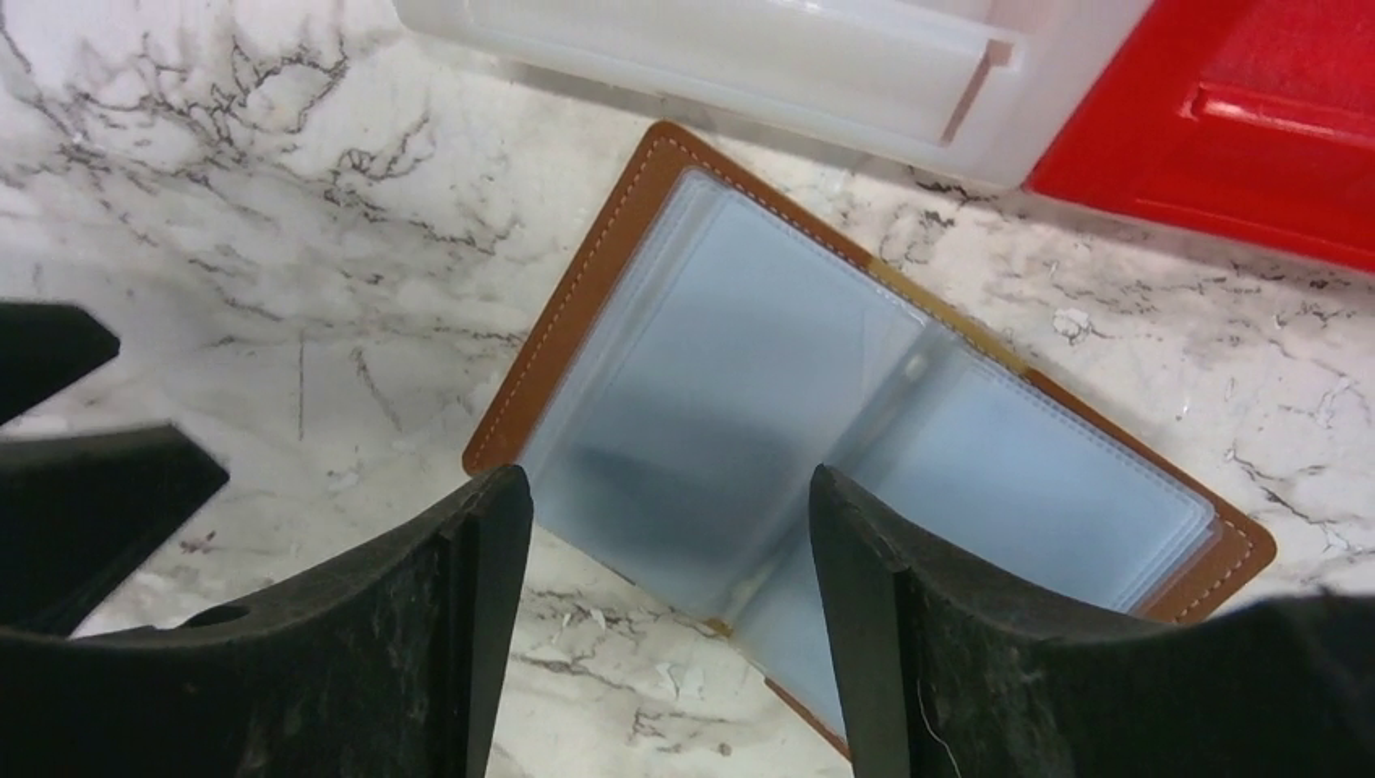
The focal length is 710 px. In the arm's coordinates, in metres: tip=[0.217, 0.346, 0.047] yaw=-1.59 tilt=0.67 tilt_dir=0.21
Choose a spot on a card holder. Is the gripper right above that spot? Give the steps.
Card holder: at (736, 357)
Where the gripper would land: (689, 448)
Error right in the image ≈ 0.012 m
Error up in the image ≈ 0.023 m
Image right, in the arm's axes = (cos(yaw), sin(yaw)) = (cos(-1.59), sin(-1.59)) = (-0.019, -1.000)
Image up, in the arm's axes = (-sin(yaw), cos(yaw)) = (1.000, -0.019)
Move = error right * image right + error up * image up = 0.012 * (-0.019, -1.000) + 0.023 * (1.000, -0.019) = (0.023, -0.012) m
Goal = tip + move = (0.217, 0.346) + (0.023, -0.012) = (0.240, 0.334) m
Length of the move = sqrt(0.023^2 + (-0.012)^2) = 0.026 m
Lined up (within 0.02 m)? 0.026 >= 0.02, so no
